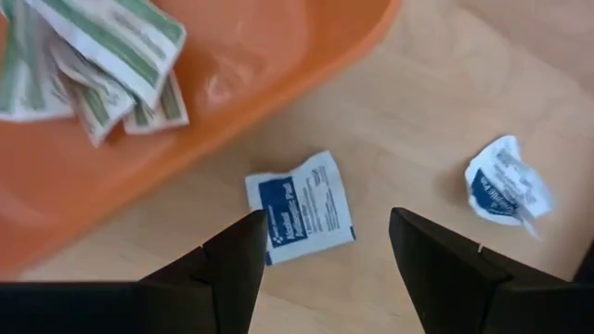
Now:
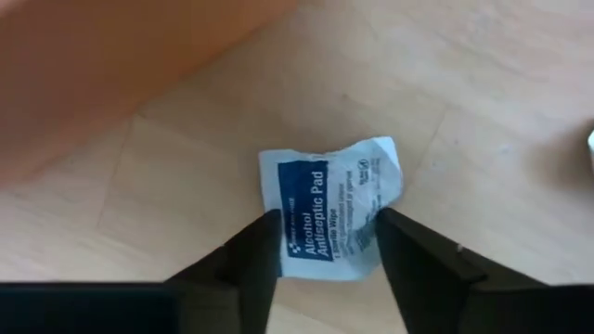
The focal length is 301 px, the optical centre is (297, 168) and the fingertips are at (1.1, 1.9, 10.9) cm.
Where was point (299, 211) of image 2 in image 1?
[278, 213]
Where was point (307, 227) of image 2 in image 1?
[286, 222]
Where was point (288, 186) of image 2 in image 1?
[267, 197]
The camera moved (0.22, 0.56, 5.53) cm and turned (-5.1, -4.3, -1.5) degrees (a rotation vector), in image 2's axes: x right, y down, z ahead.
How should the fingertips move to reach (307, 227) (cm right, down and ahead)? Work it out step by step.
Match in image 1: (286, 222)
Lens distortion: too large to triangulate
Estimated depth ≈ 9.6 cm
Right of the camera = (x − centre x) × depth ÷ focal length = (307 − 297) × 9.6 ÷ 301 = 0.3 cm
Down from the camera = (y − centre y) × depth ÷ focal length = (227 − 168) × 9.6 ÷ 301 = 1.9 cm
Offset = (right, down, depth) − fingertips = (0.3, 1.9, 9.6) − (1.1, 1.9, 10.9) = (-0.8, 0.0, -1.3) cm
Is that point where the fingertips would close? yes
